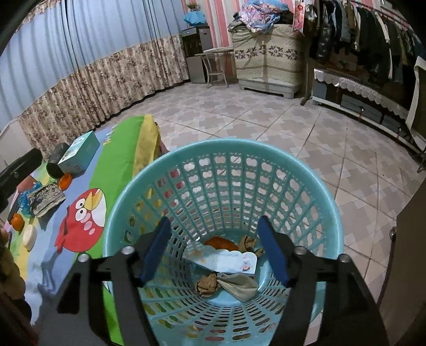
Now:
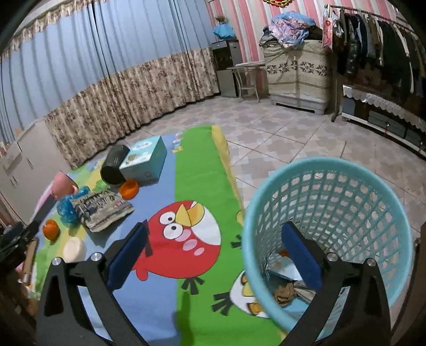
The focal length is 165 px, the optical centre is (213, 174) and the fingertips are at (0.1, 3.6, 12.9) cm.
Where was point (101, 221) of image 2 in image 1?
[42, 209]
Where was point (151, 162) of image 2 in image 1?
[79, 156]
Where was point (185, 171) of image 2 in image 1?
[104, 162]
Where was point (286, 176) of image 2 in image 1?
[175, 161]
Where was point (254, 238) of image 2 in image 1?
[118, 223]
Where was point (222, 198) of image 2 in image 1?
[117, 185]
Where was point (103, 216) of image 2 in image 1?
[44, 205]
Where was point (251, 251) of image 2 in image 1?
[110, 234]
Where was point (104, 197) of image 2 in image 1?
[48, 189]
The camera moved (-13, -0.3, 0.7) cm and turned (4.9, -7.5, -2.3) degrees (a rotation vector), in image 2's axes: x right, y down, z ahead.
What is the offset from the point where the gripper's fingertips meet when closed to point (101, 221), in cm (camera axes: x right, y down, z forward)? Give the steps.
In image 1: (42, 209)
Lens distortion: too large to triangulate
Depth ~ 20.4 cm
Right of the camera ~ -17.4 cm
Down from the camera ~ 7.2 cm
From the fingertips = (right, down, depth) - fingertips = (-17.4, 7.2, 20.4) - (0.1, 3.6, 12.9) = (-17.5, 3.6, 7.5) cm
Would the fingertips close on that exact spot? no
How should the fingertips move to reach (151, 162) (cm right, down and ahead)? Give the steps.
In image 1: (79, 156)
Lens distortion: too large to triangulate
Depth ~ 28.1 cm
Right of the camera ~ -11.1 cm
Down from the camera ~ -2.2 cm
From the fingertips = (right, down, depth) - fingertips = (-11.1, -2.2, 28.1) - (0.1, 3.6, 12.9) = (-11.2, -5.8, 15.2) cm
Would the fingertips close on that exact spot? no
